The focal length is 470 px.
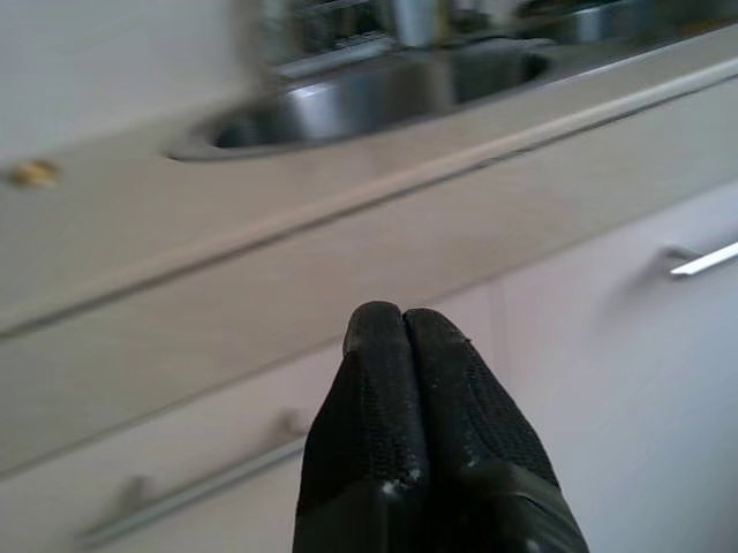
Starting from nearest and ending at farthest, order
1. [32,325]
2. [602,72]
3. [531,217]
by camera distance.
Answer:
[32,325], [531,217], [602,72]

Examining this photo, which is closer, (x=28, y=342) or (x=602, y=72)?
(x=28, y=342)

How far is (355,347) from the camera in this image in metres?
0.076

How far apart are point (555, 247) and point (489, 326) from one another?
2.59 inches

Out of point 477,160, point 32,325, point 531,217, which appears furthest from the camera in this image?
point 531,217

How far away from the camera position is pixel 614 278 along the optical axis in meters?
0.329

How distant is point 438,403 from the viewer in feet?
0.212

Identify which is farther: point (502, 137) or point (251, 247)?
point (502, 137)

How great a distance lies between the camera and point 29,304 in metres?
0.199

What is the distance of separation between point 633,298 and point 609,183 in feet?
0.368

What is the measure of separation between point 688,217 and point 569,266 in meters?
0.104

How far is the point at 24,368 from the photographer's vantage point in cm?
20.6

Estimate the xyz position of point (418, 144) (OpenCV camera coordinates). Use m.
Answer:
(0.027, -0.077, 0.270)

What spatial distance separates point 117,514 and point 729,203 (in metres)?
0.453

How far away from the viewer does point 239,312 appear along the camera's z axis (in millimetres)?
231

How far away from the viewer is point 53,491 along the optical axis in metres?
0.242

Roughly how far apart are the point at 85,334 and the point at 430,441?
7.95 inches

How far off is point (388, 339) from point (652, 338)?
14.83 inches

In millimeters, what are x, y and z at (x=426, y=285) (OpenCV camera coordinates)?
(31, 5, 264)

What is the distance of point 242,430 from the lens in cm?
26.8

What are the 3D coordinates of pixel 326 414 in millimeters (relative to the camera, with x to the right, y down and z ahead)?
(-7, 20, 69)

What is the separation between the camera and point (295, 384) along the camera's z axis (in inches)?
10.52
